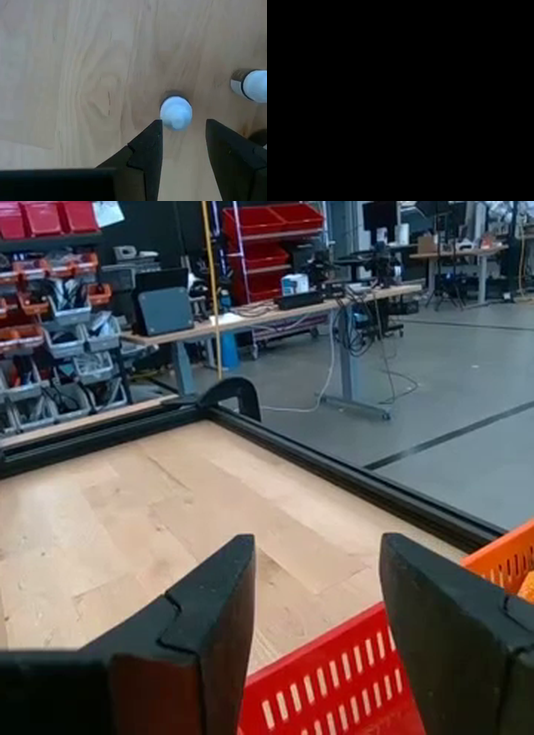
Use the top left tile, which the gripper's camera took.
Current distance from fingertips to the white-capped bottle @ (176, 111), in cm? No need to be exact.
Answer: 1cm
